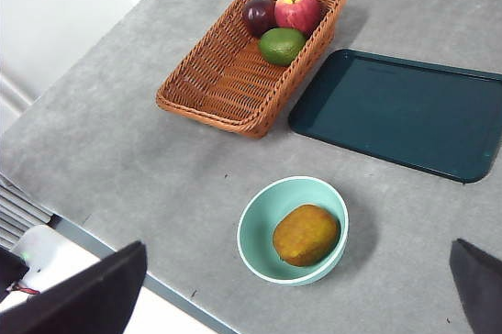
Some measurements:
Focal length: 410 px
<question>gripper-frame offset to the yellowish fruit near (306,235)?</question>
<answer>Right 0.3 inches, down 6.4 inches, forward 10.5 inches.</answer>
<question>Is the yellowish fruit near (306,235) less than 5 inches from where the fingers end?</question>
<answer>No.</answer>
